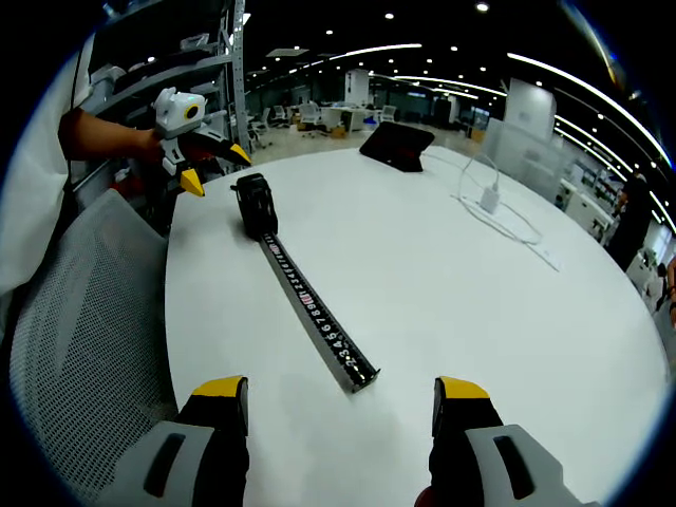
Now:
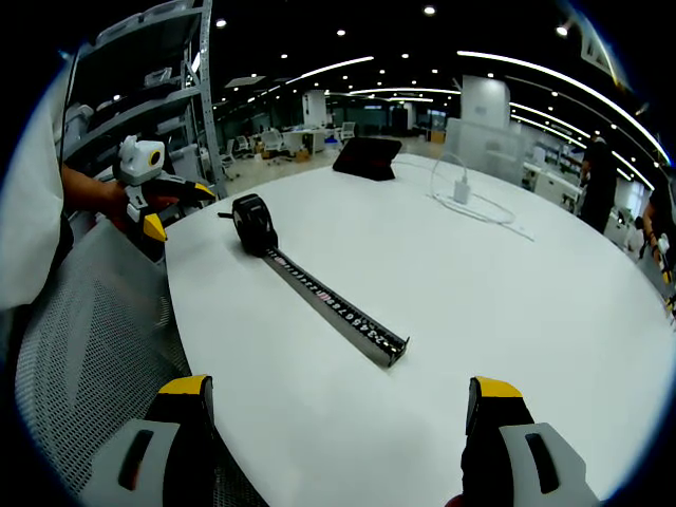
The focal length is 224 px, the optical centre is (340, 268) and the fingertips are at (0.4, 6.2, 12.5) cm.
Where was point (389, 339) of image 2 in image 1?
[360, 364]
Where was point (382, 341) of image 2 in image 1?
[353, 364]
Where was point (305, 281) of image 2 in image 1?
[293, 277]
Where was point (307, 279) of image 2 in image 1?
[296, 275]
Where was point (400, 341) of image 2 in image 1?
[371, 370]
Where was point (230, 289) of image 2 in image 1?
[221, 273]
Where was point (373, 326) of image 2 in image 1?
[347, 345]
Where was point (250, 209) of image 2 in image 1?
[252, 190]
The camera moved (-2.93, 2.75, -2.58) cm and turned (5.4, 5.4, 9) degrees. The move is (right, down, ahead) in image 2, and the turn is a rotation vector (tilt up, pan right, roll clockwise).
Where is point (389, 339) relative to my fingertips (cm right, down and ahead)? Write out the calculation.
In image 1: (360, 364)
Lens distortion: small
Corrected for the turn = (360, 364) rotated by (-5.4, -5.4, -9) degrees = (356, 386)
Parallax in y = 386 − 339 = 47 px
Pixels from centre = 386 − 268 = 118 px
Depth = (focal length × move down − pixels from centre × move ahead) / parallax = (224 × 2.75 − 118 × (-2.58)) / 47 = (616 − (-304.44)) / 47 = 920.44 / 47 = 19.6 cm
Right of the camera ≈ 4.5 cm
Down from the camera ≈ 6.6 cm
From the fingertips = (right, down, depth) − fingertips = (4.5, 6.6, 19.6) − (0.4, 6.2, 12.5) = (4.1, 0.4, 7.1) cm
Between the fingers? no
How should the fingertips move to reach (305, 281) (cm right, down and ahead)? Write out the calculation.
In image 1: (293, 277)
Lens distortion: small
Corrected for the turn = (293, 277) rotated by (-5.4, -5.4, -9) degrees = (274, 308)
Parallax in x = 274 − 305 = -31 px
Pixels from centre = 274 − 340 = -66 px
Depth = (focal length × move right − pixels from centre × move ahead) / parallax = (224 × (-2.93) − (-66) × (-2.58)) / (-31) = (-656.32 − 170.28) / (-31) = -826.6 / (-31) = 26.7 cm
Right of the camera = (x − centre x) × depth / focal length = (305 − 340) × 26.7 / 224 = -4.2 cm
Down from the camera = (y − centre y) × depth / focal length = (281 − 268) × 26.7 / 224 = 1.5 cm
From the fingertips = (right, down, depth) − fingertips = (-4.2, 1.5, 26.7) − (0.4, 6.2, 12.5) = (-4.6, -4.7, 14.2) cm
Between the fingers? no
